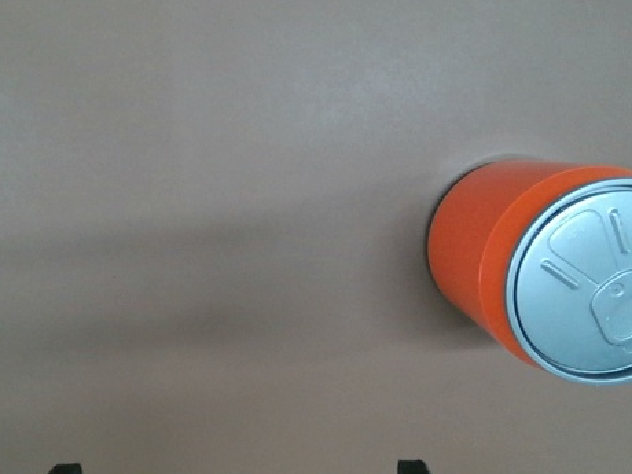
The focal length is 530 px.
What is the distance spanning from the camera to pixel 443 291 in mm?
611

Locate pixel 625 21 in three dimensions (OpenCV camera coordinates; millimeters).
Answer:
(319, -222, 588)

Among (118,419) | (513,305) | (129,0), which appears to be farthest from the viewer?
(118,419)

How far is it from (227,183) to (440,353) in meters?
0.322

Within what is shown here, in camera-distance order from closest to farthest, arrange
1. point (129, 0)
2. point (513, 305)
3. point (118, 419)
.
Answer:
point (513, 305) → point (129, 0) → point (118, 419)

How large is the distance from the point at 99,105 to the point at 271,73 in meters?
0.190

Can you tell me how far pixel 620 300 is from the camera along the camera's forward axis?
1.391ft

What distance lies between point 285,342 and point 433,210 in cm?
23.0

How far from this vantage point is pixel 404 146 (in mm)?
598

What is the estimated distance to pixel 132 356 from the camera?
621 millimetres

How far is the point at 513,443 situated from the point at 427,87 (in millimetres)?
444

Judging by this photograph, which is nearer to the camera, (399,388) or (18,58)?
(18,58)

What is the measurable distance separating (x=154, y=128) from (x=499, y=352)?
0.477 m

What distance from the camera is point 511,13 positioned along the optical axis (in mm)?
581

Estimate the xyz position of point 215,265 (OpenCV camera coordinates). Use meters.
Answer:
(-0.117, 0.034, 0.609)

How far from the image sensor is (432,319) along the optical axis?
0.633 m

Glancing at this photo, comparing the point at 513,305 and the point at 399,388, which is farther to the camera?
the point at 399,388

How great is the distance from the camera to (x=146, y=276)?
1.989 feet

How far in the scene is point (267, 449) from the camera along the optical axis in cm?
65.2

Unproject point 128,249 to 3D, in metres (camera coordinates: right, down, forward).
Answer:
(-0.216, 0.014, 0.600)

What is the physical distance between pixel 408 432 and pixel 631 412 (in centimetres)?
27.4

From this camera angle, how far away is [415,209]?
2.003 feet

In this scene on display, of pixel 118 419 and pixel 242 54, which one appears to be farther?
pixel 118 419
